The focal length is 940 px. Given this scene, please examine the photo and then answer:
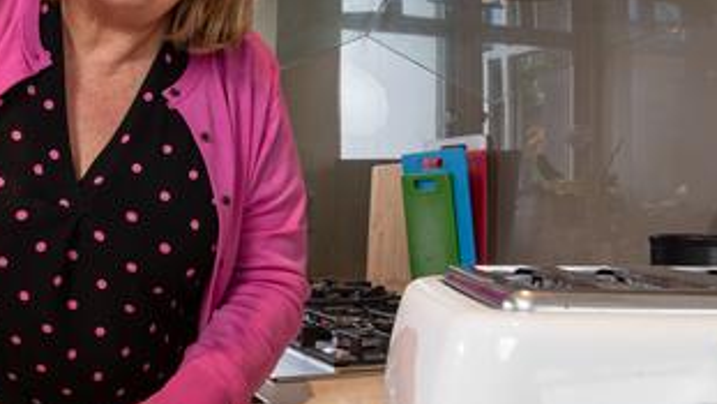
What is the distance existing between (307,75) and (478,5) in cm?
111

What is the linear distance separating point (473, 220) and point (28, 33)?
102cm

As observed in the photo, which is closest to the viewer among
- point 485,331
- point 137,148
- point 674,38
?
point 485,331

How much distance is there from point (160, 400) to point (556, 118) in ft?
2.98

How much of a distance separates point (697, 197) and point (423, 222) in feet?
2.55

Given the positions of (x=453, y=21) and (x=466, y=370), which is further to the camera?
(x=453, y=21)

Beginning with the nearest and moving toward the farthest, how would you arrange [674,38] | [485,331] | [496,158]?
[485,331], [674,38], [496,158]

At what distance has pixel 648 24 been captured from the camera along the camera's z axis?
4.43ft

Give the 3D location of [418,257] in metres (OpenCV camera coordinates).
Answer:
(0.12, 0.12, 2.00)

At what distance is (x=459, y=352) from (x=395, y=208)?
1840 mm

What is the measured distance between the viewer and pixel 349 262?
8.70 ft

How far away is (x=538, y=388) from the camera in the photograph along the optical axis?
0.44 metres

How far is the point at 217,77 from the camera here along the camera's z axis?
1.10m

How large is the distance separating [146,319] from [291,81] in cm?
203

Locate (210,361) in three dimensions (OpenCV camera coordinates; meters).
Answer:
(-0.15, 0.16, 0.96)

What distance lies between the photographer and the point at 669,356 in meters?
0.45

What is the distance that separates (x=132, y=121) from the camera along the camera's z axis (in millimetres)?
1045

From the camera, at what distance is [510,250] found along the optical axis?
1.73m

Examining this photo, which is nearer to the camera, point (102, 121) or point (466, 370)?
point (466, 370)

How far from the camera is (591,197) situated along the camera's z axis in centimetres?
148

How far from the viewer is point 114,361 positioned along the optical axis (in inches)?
42.1

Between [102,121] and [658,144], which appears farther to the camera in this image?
[658,144]

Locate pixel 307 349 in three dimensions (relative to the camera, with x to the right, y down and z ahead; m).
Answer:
(-0.08, 0.23, 1.50)
